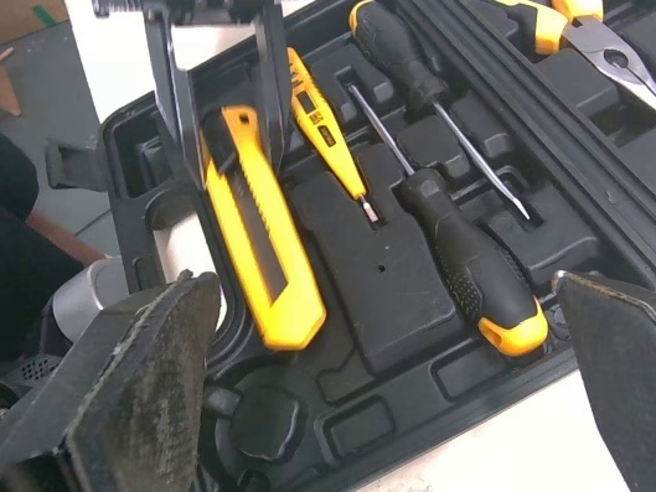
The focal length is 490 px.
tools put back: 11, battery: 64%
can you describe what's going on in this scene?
a gripper is held over an open black plastic tool case with moulded slots. inside are yellow and black hand tools, including a utility knife, a tester pen, two screwdrivers and some pliers. the case is resting on a white surface.

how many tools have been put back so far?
11 tools

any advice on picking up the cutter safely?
make sure the blade is fully retracted and grip it by its plastic body.

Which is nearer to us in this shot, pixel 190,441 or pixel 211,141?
Pixel 190,441.

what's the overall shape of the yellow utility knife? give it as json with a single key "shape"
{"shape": "long and narrow"}

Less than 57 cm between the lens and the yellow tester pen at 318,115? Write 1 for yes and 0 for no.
1

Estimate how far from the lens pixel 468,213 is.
About 20.5 cm.

